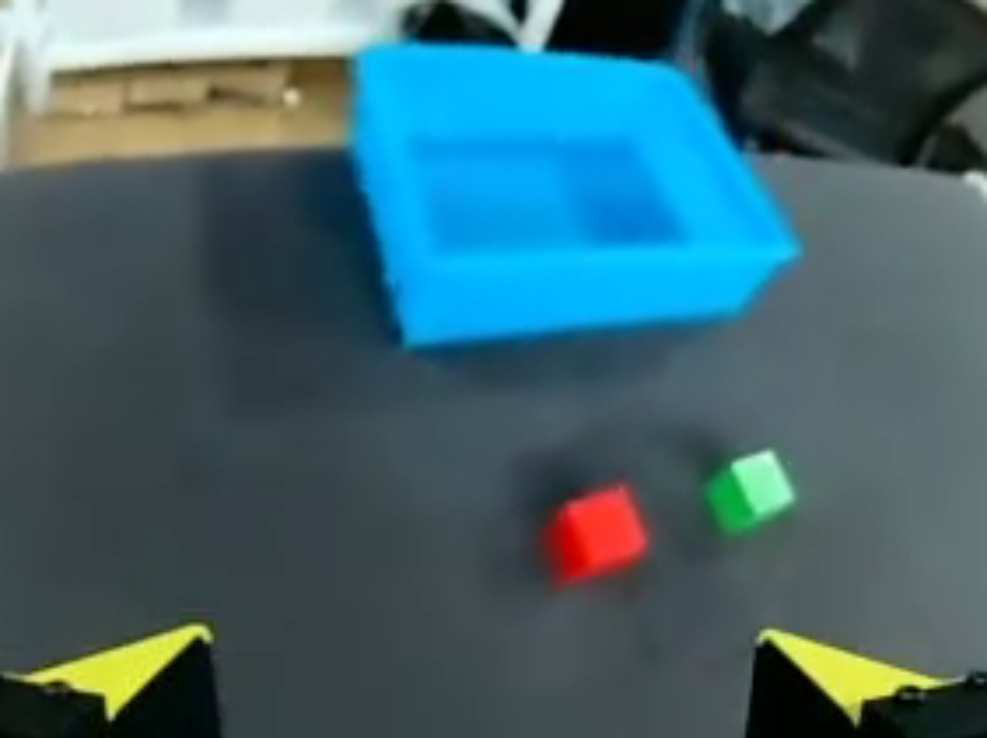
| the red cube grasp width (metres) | 0.047 |
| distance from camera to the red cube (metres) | 0.314 |
